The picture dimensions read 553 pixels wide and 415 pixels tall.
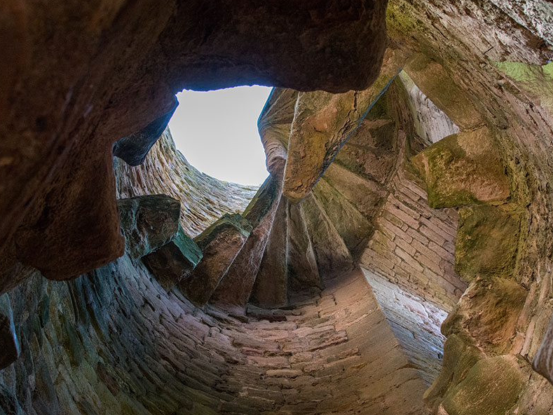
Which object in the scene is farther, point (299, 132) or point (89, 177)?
point (299, 132)

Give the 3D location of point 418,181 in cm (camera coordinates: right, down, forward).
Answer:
(177, -33, 563)

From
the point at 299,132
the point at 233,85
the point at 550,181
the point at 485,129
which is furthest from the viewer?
the point at 299,132

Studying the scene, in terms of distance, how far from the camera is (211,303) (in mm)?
5055

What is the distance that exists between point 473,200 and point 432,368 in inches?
53.4

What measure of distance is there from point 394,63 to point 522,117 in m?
1.01

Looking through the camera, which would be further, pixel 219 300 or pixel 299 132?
pixel 219 300

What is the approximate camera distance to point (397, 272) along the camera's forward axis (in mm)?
5558

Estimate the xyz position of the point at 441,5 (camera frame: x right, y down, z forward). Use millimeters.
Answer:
(699, -854, 1909)

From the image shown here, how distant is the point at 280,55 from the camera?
1376mm

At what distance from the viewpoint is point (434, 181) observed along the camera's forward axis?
9.14 ft

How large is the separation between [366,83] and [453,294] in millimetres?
4451

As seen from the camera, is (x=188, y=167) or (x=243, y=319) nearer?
(x=243, y=319)

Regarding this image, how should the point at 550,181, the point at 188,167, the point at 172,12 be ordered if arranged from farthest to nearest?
1. the point at 188,167
2. the point at 550,181
3. the point at 172,12

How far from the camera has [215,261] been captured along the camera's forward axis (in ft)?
16.3

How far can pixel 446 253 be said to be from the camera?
5289mm

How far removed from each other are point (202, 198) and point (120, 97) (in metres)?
5.98

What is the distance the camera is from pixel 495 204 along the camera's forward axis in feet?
8.83

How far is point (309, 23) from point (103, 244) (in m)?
0.92

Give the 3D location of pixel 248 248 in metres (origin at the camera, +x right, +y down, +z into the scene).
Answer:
(-0.34, 0.50, 5.51)

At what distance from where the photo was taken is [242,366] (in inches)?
155

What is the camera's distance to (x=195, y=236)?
5.54 meters

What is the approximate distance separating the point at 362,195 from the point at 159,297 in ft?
9.91
